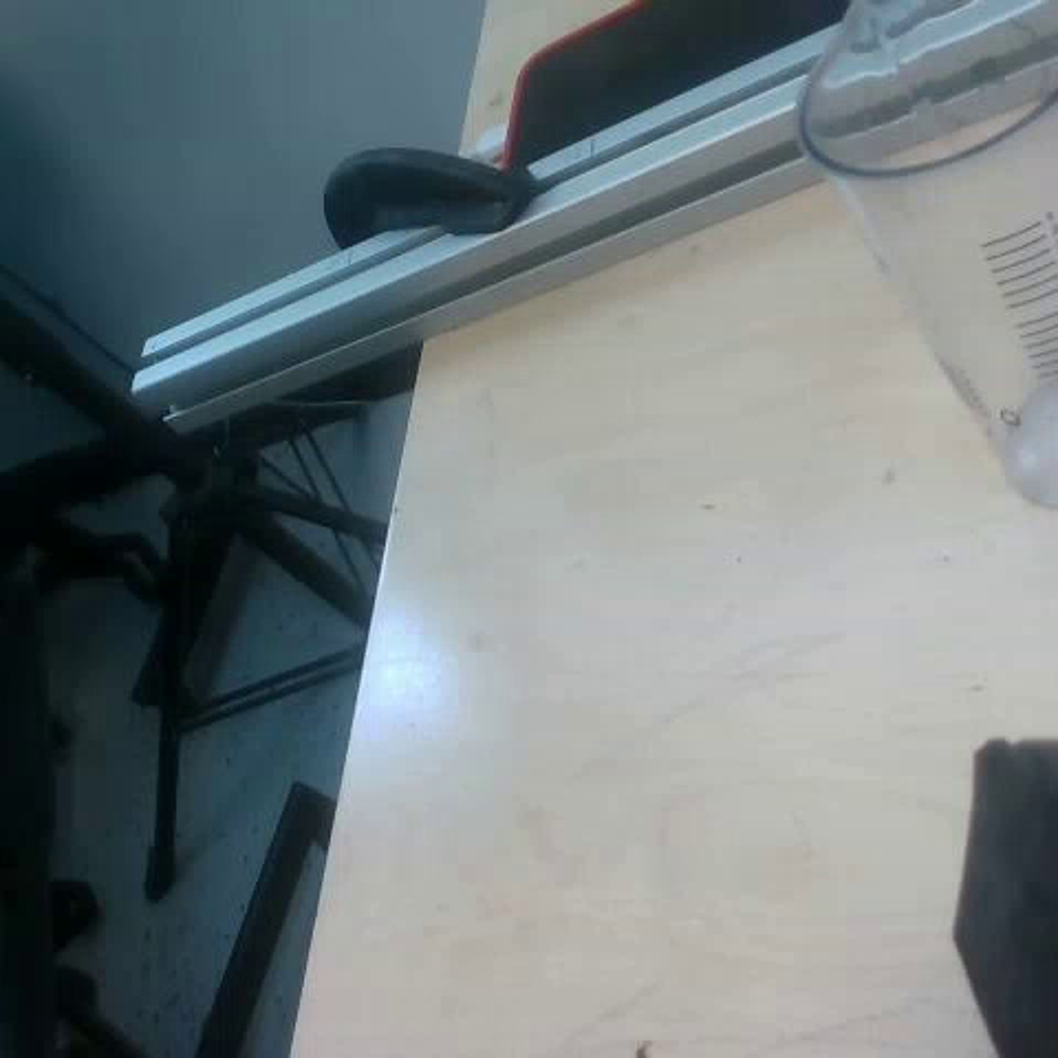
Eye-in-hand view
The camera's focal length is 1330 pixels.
Suppose the red-edged dark panel at (653, 56) gets carried past the black clamp at (413, 195) to its far side. Would it go left or right across the image?

left

To crop the red-edged dark panel at (653, 56) out of this picture while leaving the black tripod at (173, 662) in, which edge, right or left, should the crop come from?

right

On a centred gripper, which side is a bumper pad against the black tripod at (173, 662) least needed, right or left?

right

Suppose the image is mirrored top-to-bottom; is the red-edged dark panel at (653, 56) then positioned higher in it than the aluminium rail at (565, 219)?

no

